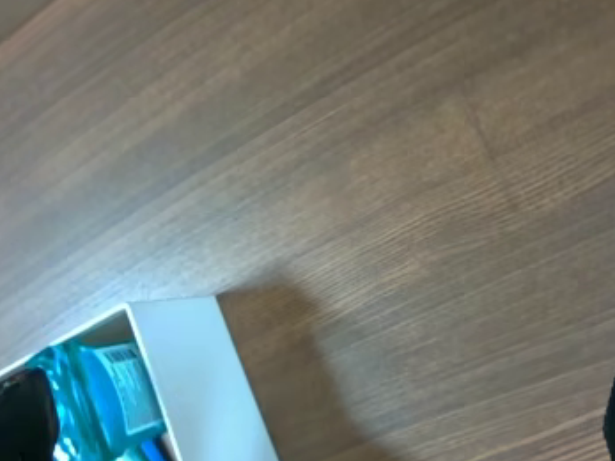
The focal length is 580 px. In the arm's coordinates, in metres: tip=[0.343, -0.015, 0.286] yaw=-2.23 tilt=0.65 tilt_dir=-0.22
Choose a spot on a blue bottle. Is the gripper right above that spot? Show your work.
Blue bottle: at (108, 410)
Spot straight below the gripper: (488, 306)
Offset right in the picture: about -0.214 m
Offset up in the picture: about -0.061 m
Picture right, in the arm's axes = (cos(yaw), sin(yaw)) = (cos(-2.23), sin(-2.23)) = (-0.612, -0.790)
Picture up, in the arm's axes = (-sin(yaw), cos(yaw)) = (0.790, -0.612)
Move = offset right * picture right + offset up * picture up = -0.214 * (-0.612, -0.790) + (-0.061) * (0.790, -0.612) = (0.083, 0.206) m
Goal = tip + move = (0.343, -0.015) + (0.083, 0.206) = (0.426, 0.191) m
Distance to move = sqrt(0.083^2 + 0.206^2) = 0.222 m
Lined up (within 0.02 m)? 0.222 >= 0.02, so no
